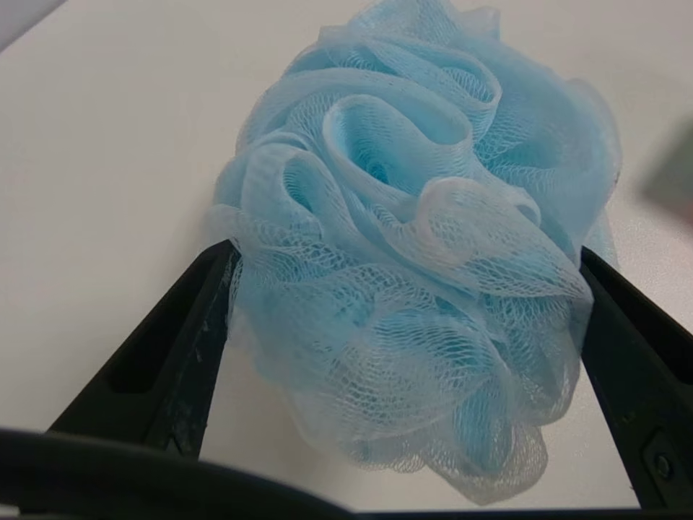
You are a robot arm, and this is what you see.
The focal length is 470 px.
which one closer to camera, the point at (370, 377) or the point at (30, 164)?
point at (370, 377)
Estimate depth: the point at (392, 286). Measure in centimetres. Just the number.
10.0
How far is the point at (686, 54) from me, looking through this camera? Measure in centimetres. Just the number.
24.9
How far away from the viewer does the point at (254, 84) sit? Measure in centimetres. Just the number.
29.3
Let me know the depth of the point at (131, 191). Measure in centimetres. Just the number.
29.1
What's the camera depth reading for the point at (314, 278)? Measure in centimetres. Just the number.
10.3
